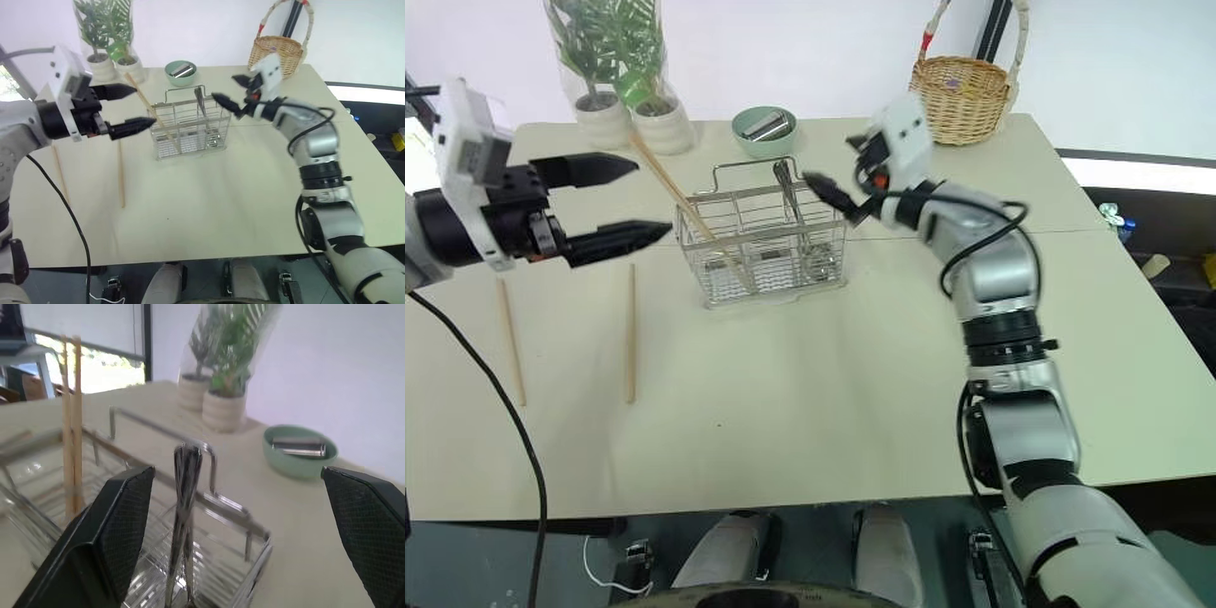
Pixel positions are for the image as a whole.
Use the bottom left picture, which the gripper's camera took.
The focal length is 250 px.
how far pixel (133, 560) from pixel (122, 569)
Use meters.
=> 0.007 metres
Which is farther from the spot the photo was taken from, pixel (377, 547) or pixel (332, 488)?
=> Pixel (332, 488)
What's the z-distance of pixel (110, 485) from the camera (meters)?
=> 0.075 metres
